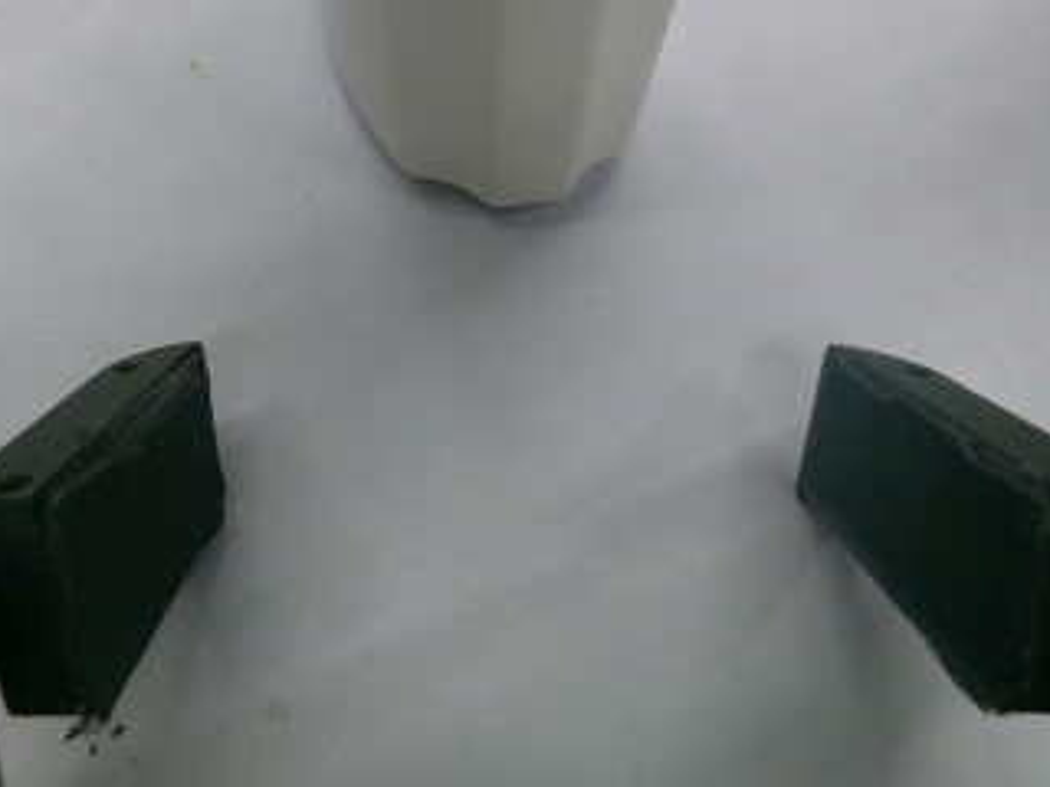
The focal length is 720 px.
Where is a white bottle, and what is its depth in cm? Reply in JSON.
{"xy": [497, 86], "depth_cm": 9.6}
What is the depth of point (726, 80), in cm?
13.5
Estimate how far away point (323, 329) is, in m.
0.112
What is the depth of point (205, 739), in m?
0.088
